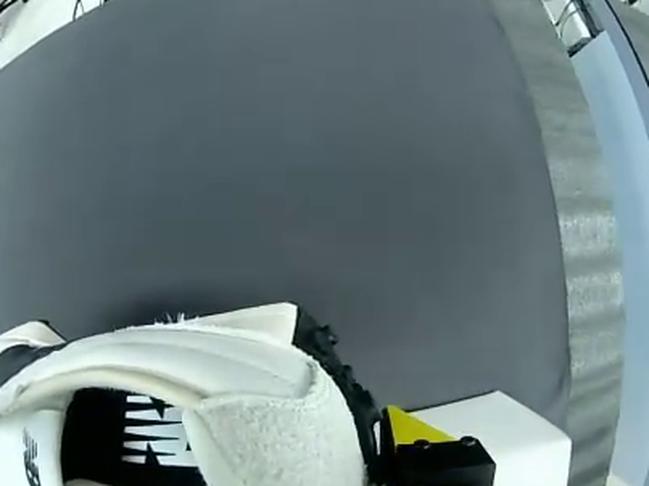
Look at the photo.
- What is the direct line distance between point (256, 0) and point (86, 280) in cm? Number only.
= 42.7
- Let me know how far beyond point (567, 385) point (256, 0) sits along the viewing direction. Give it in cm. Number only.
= 5.6
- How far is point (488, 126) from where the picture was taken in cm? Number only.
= 36.1
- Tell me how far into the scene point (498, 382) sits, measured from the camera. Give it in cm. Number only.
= 32.9
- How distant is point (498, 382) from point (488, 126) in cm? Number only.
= 30.6
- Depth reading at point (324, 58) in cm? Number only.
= 37.0
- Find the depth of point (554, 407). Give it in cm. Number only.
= 32.3
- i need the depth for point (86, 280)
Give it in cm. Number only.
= 34.3
